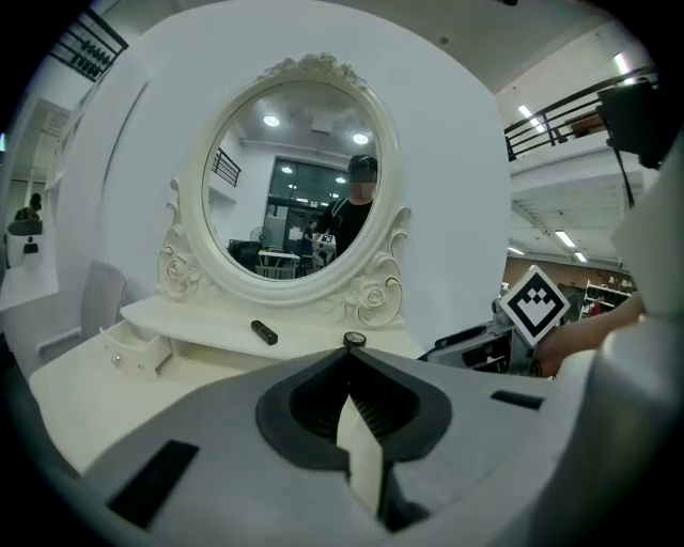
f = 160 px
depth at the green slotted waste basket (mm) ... green slotted waste basket not visible
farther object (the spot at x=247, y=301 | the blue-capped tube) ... blue-capped tube not found
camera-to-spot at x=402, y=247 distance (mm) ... 387
